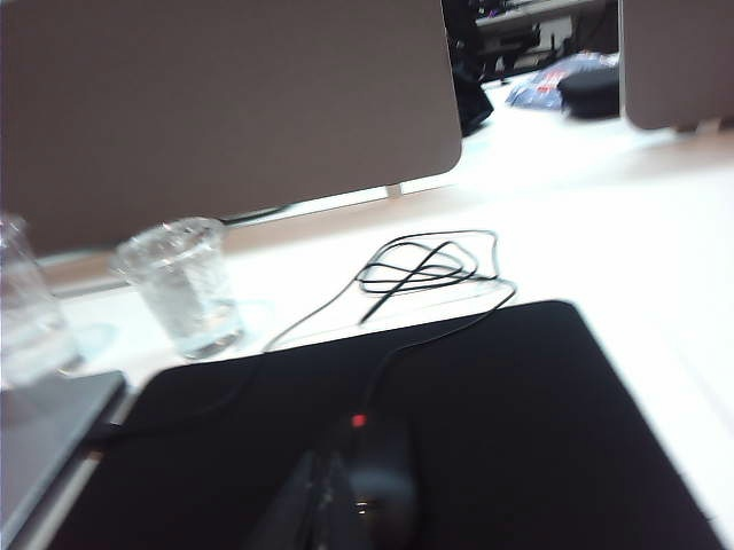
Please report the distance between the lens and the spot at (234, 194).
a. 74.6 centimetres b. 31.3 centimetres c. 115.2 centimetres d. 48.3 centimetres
a

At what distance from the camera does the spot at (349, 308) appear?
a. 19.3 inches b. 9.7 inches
a

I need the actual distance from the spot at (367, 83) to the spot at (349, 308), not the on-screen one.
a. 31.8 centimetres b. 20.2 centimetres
a

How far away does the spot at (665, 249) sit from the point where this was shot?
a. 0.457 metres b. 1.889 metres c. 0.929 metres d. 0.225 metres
a

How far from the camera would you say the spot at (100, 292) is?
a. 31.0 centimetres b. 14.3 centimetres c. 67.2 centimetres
c

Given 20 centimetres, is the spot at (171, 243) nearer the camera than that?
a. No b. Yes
a

